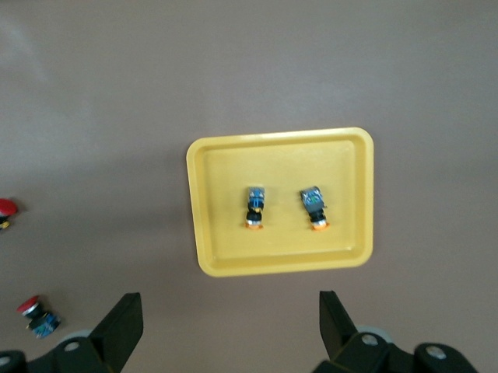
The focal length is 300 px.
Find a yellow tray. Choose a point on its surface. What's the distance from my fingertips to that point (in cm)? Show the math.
Where the fingertips would meet: pixel (230, 297), depth: about 16.4 cm
Yellow tray: pixel (280, 137), depth: about 53.5 cm
Forward = object depth - fingertip depth = 53.5 - 16.4 = 37.1 cm
Right of the fingertips: about 6.3 cm
Down from the fingertips: about -14.8 cm
Distance = sqrt(forward^2 + right^2 + down^2) = sqrt(37.1^2 + 6.3^2 + (-14.8)^2) = 40.4 cm
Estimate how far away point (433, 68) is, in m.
0.53
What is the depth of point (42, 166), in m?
0.56
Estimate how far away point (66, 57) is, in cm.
52.7
